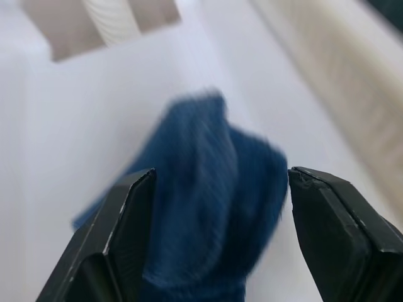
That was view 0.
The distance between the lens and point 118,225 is 6.4 cm.
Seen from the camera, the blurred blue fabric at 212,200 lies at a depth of 9.4 cm.
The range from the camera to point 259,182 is 10.6 cm.
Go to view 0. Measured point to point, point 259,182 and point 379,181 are 6.9 cm apart.
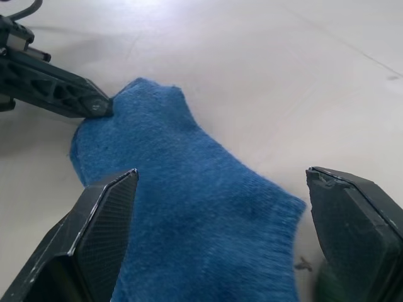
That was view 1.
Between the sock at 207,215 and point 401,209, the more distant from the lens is the sock at 207,215.
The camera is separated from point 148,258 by 10.7 cm.
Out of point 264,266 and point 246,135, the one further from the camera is point 246,135.
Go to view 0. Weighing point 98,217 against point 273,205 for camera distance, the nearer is point 98,217.
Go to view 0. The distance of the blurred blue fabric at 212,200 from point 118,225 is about 4.0 cm.
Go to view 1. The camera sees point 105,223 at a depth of 6.9 cm.
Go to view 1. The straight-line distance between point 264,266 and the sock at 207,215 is 3.4 cm.
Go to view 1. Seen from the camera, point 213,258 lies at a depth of 10.4 cm.
